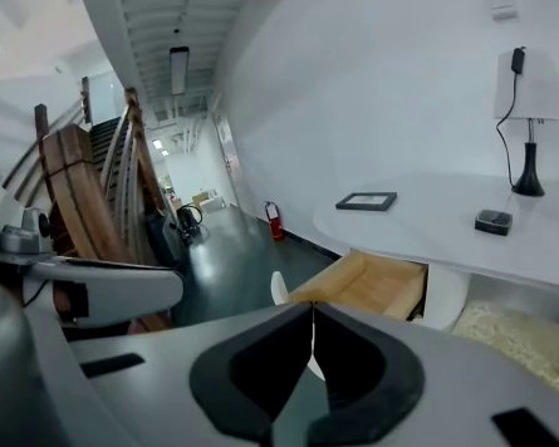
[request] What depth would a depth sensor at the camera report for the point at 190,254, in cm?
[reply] 262.7 cm
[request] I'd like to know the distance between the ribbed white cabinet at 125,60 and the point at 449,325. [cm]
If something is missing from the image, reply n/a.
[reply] n/a
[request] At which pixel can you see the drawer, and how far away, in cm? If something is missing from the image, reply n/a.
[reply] 366,281, 54.1 cm
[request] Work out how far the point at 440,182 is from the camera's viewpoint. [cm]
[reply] 48.0 cm
